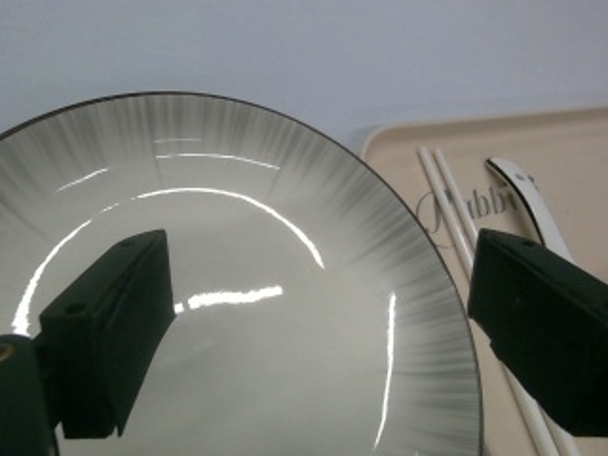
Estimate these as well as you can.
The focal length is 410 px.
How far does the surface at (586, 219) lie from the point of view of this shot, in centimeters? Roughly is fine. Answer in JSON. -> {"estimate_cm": 26}
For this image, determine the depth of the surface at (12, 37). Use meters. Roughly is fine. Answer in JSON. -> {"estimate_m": 0.18}
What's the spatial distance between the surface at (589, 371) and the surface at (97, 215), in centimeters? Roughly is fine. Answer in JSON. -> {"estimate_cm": 15}
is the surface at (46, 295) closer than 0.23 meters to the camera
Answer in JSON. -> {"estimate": true}
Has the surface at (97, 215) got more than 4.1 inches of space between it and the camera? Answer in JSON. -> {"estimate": true}
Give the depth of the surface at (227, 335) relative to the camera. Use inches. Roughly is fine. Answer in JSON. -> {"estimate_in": 6}
